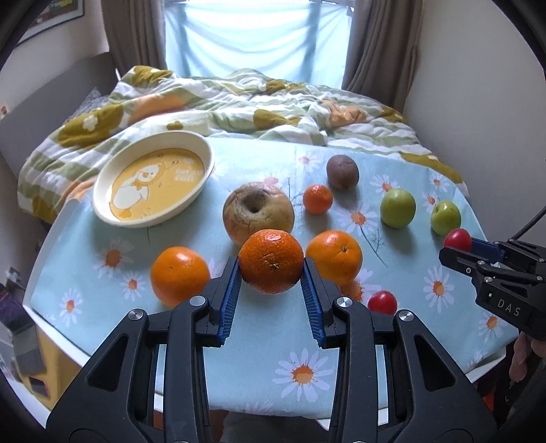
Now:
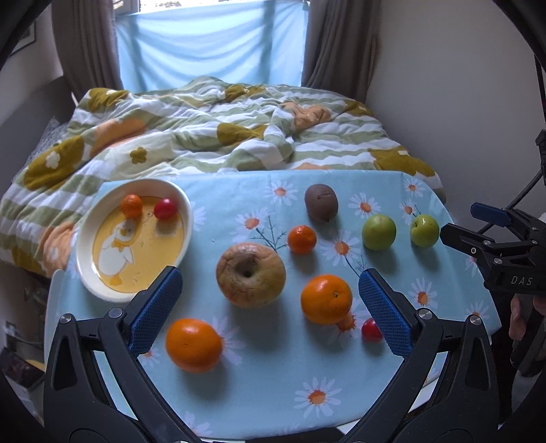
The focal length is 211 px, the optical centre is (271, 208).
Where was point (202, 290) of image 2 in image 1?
[207, 232]
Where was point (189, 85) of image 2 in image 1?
[232, 75]
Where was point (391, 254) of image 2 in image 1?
[409, 234]
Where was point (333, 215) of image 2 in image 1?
[352, 184]
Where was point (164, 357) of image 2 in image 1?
[148, 290]
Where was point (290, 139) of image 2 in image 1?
[324, 132]
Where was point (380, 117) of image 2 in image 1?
[415, 127]
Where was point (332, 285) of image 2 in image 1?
[342, 239]
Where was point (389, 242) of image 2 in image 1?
[408, 219]
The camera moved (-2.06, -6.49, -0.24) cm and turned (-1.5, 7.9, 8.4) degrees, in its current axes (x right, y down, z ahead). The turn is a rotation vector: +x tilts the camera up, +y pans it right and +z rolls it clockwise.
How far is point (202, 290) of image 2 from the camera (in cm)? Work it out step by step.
In image 1: (207, 232)
Lens distortion: too large to triangulate
Depth by eye: about 23.4 cm
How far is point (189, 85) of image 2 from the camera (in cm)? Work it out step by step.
In image 1: (232, 75)
Lens distortion: too large to triangulate
Depth by eye: about 102.3 cm
